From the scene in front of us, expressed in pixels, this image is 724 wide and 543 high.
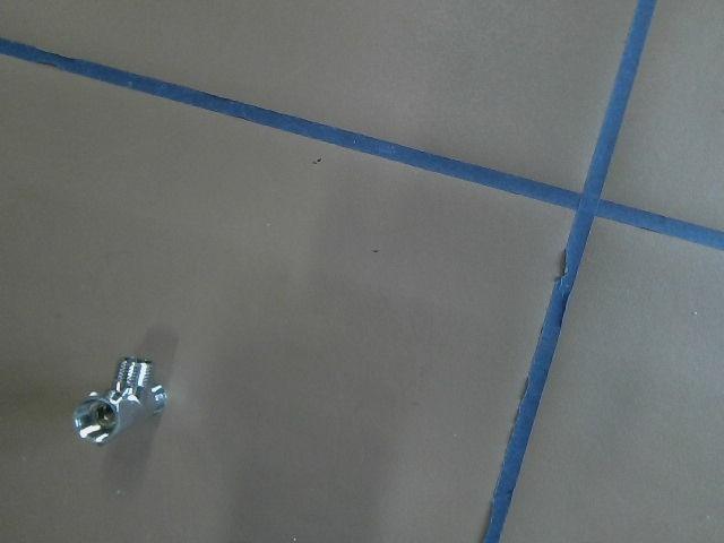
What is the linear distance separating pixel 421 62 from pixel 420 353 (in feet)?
0.569

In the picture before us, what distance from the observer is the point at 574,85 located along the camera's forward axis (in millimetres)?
306

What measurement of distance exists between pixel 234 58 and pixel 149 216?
0.364ft

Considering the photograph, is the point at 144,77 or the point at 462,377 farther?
the point at 144,77

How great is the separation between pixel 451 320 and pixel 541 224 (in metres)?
0.076

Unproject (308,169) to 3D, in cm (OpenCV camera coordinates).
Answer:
(-3.3, -6.1, 31.6)

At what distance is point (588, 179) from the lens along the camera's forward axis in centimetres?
30.3

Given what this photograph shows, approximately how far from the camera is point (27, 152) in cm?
33.1

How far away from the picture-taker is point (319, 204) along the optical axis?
0.315 meters

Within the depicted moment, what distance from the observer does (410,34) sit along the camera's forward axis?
1.034ft

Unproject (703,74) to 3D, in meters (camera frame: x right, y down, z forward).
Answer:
(0.196, -0.113, 0.300)

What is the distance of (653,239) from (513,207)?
81 mm

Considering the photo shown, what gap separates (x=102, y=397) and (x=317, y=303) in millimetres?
123

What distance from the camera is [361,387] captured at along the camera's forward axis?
307 mm

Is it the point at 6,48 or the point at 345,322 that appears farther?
the point at 6,48

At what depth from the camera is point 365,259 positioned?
0.311m

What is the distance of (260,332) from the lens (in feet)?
1.029

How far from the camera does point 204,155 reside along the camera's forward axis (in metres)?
0.322

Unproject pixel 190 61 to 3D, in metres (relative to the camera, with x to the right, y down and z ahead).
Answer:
(-0.108, -0.130, 0.325)

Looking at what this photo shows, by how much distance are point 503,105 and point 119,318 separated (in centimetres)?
26.5

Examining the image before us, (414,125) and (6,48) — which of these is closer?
(414,125)
